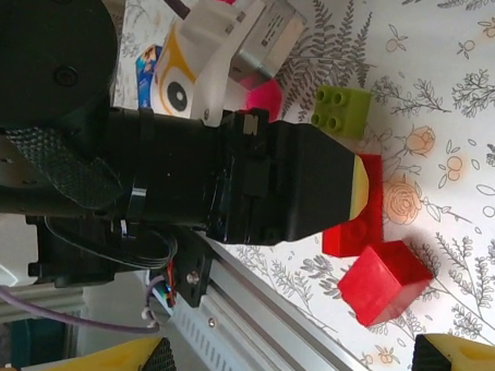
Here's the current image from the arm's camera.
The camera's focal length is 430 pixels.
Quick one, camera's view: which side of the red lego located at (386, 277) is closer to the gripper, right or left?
Left
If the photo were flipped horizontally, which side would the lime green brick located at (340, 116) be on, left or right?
Left
